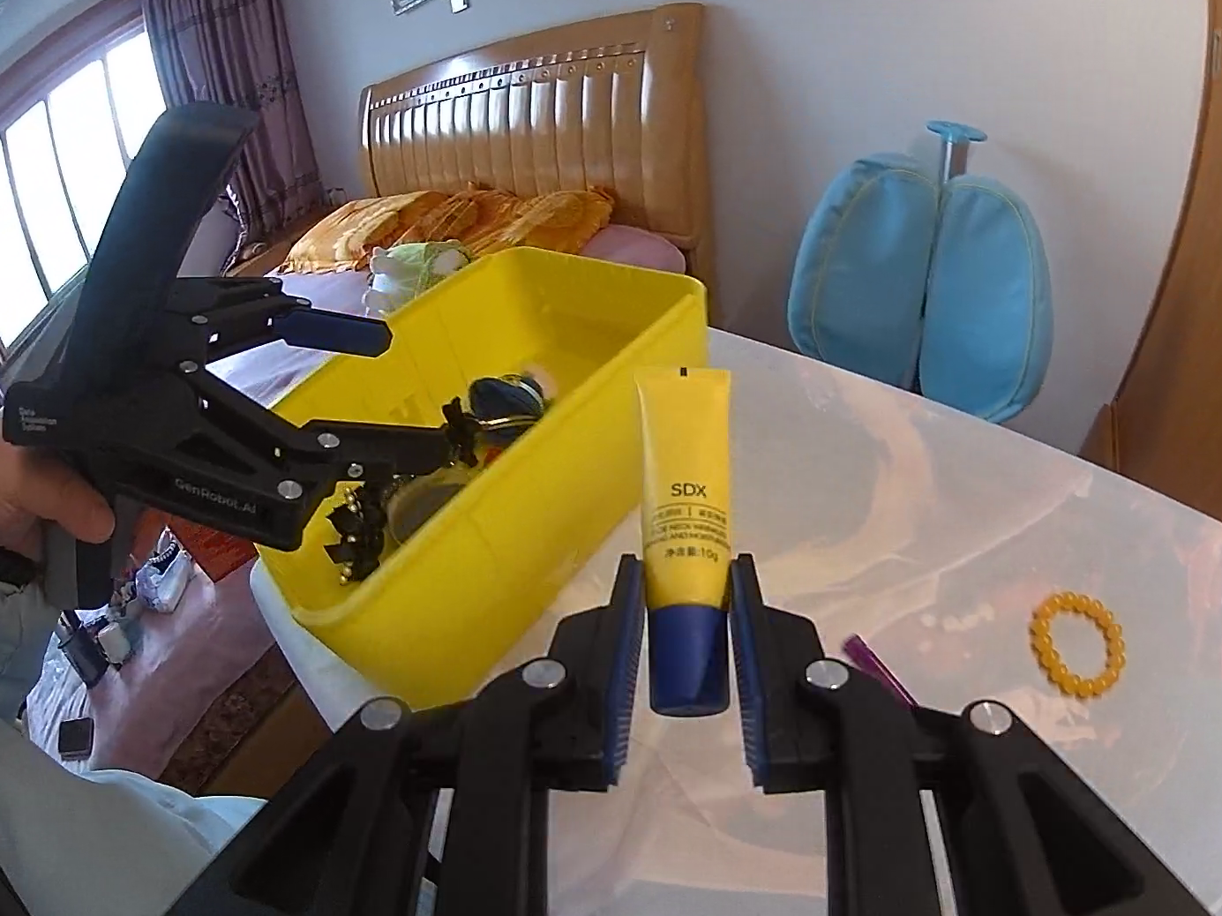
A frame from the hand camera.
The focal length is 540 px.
[request] How far apart are the yellow bin at [466, 586] and the yellow tube at [682, 402] in real space, point to point (metres)? Leave out the unit.
[reply] 0.17
[request] please estimate depth for the yellow bin at [466, 586]
Use metres. Leave out the unit.
[reply] 0.25
[request] How wide do my fingers need to spread to hold the yellow tube at [682, 402] (metres)? Leave out the unit.
[reply] 0.02
